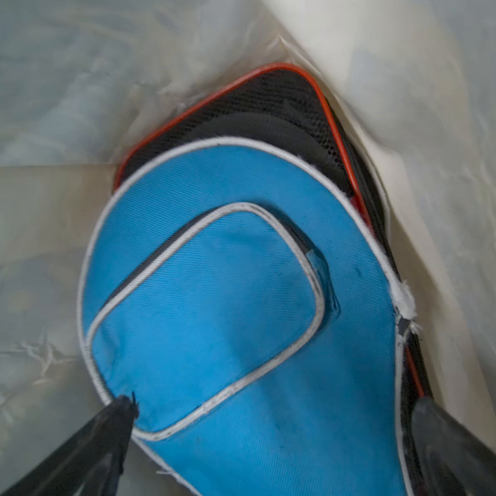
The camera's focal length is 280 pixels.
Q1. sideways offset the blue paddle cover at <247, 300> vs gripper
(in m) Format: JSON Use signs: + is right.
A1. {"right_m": -0.013}

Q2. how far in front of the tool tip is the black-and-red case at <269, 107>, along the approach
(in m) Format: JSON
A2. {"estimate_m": 0.105}

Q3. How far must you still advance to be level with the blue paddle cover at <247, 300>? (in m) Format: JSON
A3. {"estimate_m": 0.057}

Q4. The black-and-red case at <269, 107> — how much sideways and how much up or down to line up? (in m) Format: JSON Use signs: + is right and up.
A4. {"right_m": -0.002, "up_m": 0.085}

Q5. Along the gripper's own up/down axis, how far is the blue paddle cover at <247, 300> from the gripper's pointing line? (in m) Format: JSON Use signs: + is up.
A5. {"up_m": 0.001}

